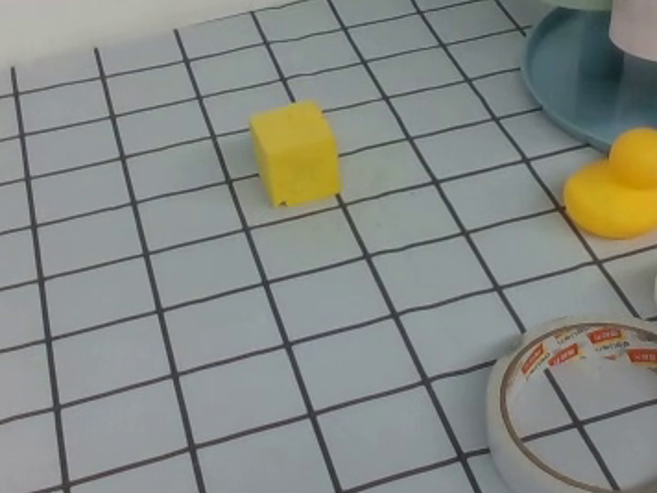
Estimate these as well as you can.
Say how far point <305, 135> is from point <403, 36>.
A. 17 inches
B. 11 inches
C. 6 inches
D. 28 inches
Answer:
C.
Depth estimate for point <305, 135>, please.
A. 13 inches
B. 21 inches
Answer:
B.
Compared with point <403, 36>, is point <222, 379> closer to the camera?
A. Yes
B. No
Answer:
A.
